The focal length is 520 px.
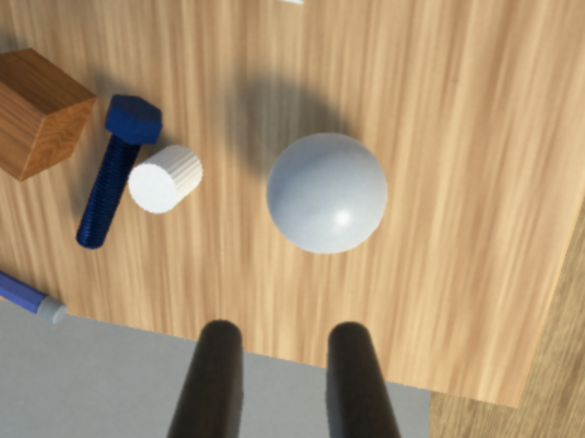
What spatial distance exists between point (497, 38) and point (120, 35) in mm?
128

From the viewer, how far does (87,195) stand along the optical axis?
0.729 feet

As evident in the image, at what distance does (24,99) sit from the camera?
0.173 meters

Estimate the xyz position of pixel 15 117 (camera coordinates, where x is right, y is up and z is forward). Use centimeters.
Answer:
(-9.5, 3.5, 17.7)

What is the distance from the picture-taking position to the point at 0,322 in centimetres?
77.5

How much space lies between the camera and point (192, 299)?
23.2cm

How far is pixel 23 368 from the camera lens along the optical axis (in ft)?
2.260

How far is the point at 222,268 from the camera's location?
0.220m

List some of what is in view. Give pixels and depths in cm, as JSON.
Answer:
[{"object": "cap", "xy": [165, 178], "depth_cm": 18.2}, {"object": "bolt", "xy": [127, 136], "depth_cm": 18.3}, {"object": "block", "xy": [21, 111], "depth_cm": 17.5}, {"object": "ball", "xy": [326, 193], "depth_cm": 15.2}]

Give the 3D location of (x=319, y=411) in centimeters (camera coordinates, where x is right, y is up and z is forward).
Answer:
(3.3, -24.1, 64.5)

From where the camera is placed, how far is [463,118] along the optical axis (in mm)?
171

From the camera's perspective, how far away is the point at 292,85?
180mm

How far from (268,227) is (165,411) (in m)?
0.509
